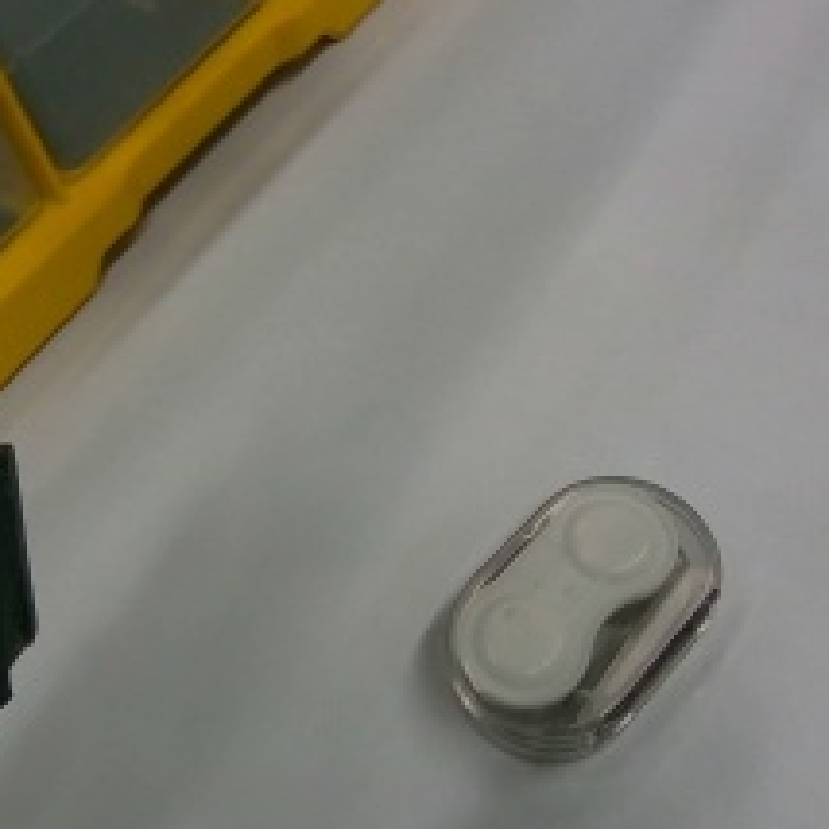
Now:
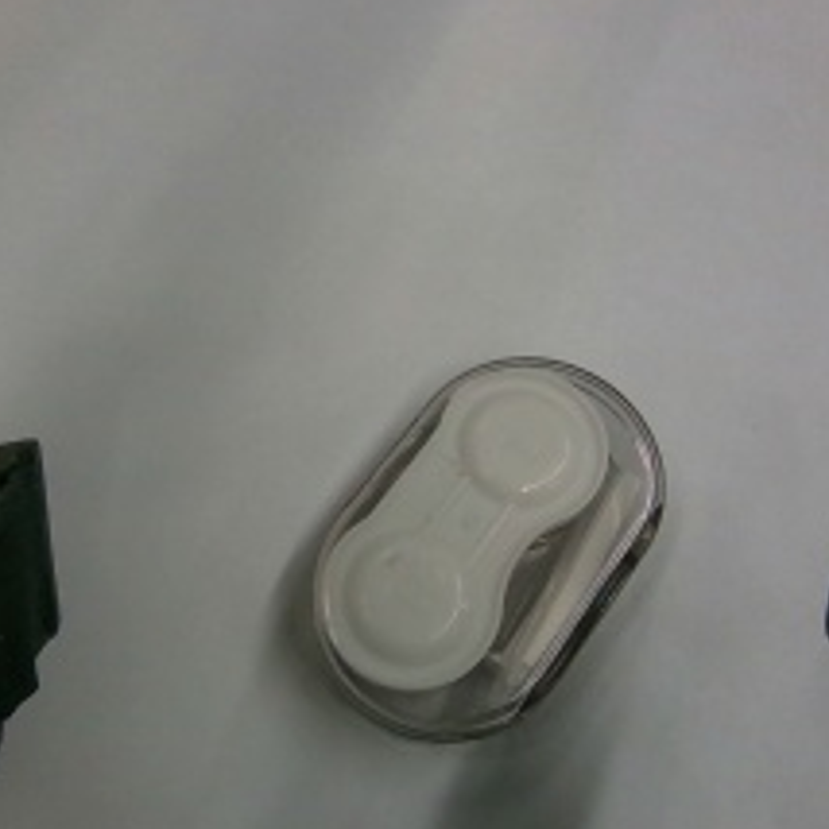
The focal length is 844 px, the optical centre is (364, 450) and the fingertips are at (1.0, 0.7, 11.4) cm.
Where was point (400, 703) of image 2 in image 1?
[511, 718]
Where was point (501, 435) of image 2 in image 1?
[596, 531]
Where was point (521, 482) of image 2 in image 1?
[609, 565]
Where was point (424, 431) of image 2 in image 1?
[538, 526]
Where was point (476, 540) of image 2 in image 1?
[572, 603]
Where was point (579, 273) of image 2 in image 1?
[667, 424]
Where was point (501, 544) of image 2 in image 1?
[592, 607]
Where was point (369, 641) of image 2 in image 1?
[490, 669]
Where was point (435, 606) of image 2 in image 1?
[539, 647]
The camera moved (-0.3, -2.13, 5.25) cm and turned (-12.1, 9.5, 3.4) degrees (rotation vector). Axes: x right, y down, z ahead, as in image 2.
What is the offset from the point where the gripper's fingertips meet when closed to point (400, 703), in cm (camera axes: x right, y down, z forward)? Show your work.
In image 1: (511, 718)
Lens distortion: small
With the camera's turn undone = (511, 718) rotated by (12.1, -9.5, -3.4) degrees = (376, 524)
Disparity in y = 524 - 703 = -179 px
Pixels from centre = 524 - 450 = 74 px
Depth = (focal length * move down - pixels from centre * move ahead) / disparity = (844 * (-2.13) - 74 * 5.25) / (-179) = (-1797.72 - 388.5) / (-179) = -2186.22 / (-179) = 12.2 cm
Right of the camera = (x - centre x) * depth / focal length = (400 - 364) * 12.2 / 844 = 0.5 cm
Down from the camera = (y - centre y) * depth / focal length = (703 - 450) * 12.2 / 844 = 3.7 cm
From the fingertips = (right, down, depth) - fingertips = (0.5, 3.7, 12.2) - (1.0, 0.7, 11.4) = (-0.5, 3.0, 0.8) cm
Between the fingers? no
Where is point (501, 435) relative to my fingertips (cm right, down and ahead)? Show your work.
In image 1: (596, 531)
Lens distortion: small
With the camera's turn undone = (596, 531) rotated by (12.1, -9.5, -3.4) degrees = (450, 343)
Disparity in y = 343 - 435 = -92 px
Pixels from centre = 343 - 450 = -107 px
Depth = (focal length * move down - pixels from centre * move ahead) / disparity = (844 * (-2.13) - (-107) * 5.25) / (-92) = (-1797.72 - (-561.75)) / (-92) = -1235.97 / (-92) = 13.4 cm
Right of the camera = (x - centre x) * depth / focal length = (501 - 364) * 13.4 / 844 = 2.2 cm
Down from the camera = (y - centre y) * depth / focal length = (435 - 450) * 13.4 / 844 = -0.2 cm
From the fingertips = (right, down, depth) - fingertips = (2.2, -0.2, 13.4) - (1.0, 0.7, 11.4) = (1.2, -0.9, 2.0) cm
Between the fingers? no
